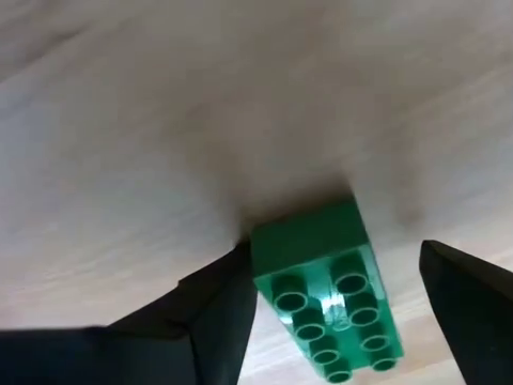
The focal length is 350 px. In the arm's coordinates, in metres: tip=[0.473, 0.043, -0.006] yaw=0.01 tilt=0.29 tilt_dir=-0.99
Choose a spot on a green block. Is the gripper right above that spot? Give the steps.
Green block: pixel (325, 283)
Spot straight below the gripper: (341, 252)
Gap right in the image ≈ -0.008 m
Gap up in the image ≈ 0.005 m, after correcting for the viewing angle (in raw pixels, the point is below the landing spot)
Image right, in the arm's axes = (cos(yaw), sin(yaw)) = (cos(0.01), sin(0.01)) = (1.000, 0.010)
Image up, in the arm's axes = (-sin(yaw), cos(yaw)) = (-0.010, 1.000)
Move = gap right × image right + gap up × image up = -0.008 × (1.000, 0.010) + 0.005 × (-0.010, 1.000) = (-0.008, 0.005) m
Goal = tip + move = (0.473, 0.043) + (-0.008, 0.005) = (0.465, 0.048) m
Length of the move = √((-0.008)² + 0.005²) = 0.009 m
Lined up (within 0.02 m)? 0.009 < 0.02, so yes
